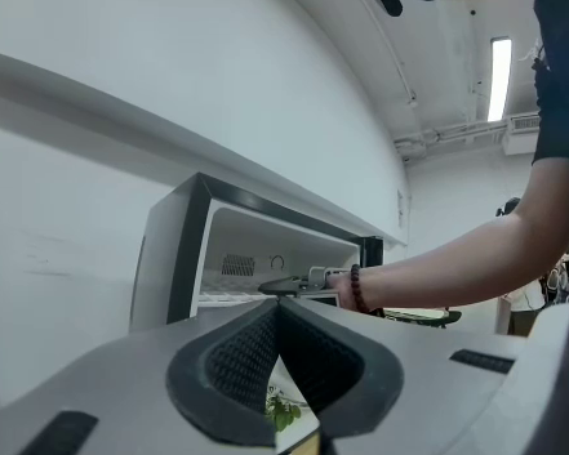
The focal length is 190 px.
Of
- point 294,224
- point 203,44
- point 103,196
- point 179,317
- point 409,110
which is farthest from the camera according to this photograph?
point 409,110

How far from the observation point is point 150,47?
40.2cm

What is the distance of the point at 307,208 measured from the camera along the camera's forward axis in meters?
1.22

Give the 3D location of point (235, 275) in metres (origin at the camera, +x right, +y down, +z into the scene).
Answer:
(-0.113, 0.113, 0.446)

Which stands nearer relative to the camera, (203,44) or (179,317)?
(179,317)

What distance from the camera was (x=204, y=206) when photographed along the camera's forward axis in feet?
0.60

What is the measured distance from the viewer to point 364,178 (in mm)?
1620

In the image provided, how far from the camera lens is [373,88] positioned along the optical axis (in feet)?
6.15

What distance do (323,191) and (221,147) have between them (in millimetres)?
661

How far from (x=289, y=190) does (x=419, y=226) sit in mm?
2974

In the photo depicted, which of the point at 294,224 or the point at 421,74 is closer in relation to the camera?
the point at 294,224

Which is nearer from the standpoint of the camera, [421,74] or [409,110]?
[421,74]

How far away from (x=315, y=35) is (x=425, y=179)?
118.24 inches

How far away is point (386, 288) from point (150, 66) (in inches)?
32.81

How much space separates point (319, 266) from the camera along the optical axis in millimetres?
507

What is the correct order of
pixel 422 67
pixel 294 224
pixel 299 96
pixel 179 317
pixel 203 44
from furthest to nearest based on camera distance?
pixel 422 67
pixel 299 96
pixel 203 44
pixel 294 224
pixel 179 317

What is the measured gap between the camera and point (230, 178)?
82.3 cm

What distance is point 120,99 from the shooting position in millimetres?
377

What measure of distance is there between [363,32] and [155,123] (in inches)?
81.30

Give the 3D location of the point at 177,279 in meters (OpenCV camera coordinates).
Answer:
(-0.097, 0.049, 0.164)

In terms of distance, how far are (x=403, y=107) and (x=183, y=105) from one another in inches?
107.64

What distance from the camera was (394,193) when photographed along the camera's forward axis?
2386mm

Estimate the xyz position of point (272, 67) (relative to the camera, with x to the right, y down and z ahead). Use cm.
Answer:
(-5.8, -84.2, 82.5)
